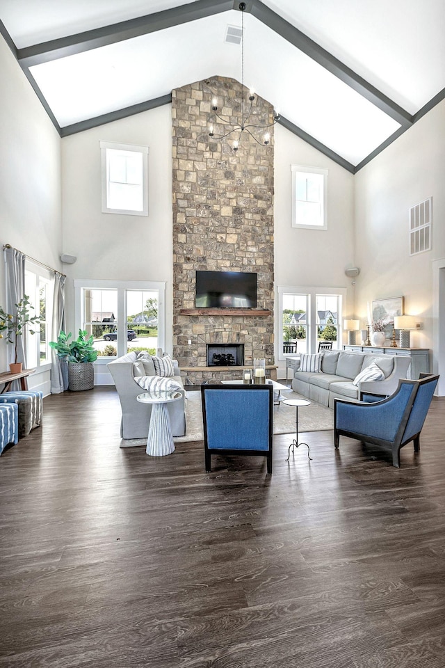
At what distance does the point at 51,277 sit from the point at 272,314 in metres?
5.02

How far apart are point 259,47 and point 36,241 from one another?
575 centimetres

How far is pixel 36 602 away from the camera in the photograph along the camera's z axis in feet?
4.96

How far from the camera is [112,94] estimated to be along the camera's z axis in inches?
264

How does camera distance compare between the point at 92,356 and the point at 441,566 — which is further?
the point at 92,356

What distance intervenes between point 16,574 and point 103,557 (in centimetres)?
42

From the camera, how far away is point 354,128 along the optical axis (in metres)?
7.55

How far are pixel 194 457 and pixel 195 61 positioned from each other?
7.76 meters

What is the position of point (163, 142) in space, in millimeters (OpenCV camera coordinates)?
(-1394, -4492, 7641)

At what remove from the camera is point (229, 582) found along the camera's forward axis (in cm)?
162

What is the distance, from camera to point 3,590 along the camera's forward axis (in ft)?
5.18

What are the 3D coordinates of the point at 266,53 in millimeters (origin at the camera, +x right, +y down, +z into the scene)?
(893, -5661, 6590)

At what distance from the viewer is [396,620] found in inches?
55.6

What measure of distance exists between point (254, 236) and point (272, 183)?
143cm

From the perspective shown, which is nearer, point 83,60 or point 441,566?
point 441,566

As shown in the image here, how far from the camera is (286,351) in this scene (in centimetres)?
846

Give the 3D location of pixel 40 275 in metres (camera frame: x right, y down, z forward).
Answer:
(-3.35, -1.07, 6.00)

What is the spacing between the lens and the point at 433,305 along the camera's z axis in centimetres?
623

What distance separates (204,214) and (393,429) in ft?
20.8

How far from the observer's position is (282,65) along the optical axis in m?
6.71

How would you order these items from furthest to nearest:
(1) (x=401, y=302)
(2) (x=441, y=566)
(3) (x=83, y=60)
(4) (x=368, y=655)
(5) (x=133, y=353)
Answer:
(1) (x=401, y=302) → (3) (x=83, y=60) → (5) (x=133, y=353) → (2) (x=441, y=566) → (4) (x=368, y=655)

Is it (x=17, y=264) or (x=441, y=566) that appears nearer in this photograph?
(x=441, y=566)

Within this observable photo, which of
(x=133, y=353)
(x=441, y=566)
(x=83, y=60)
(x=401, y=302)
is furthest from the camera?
(x=401, y=302)
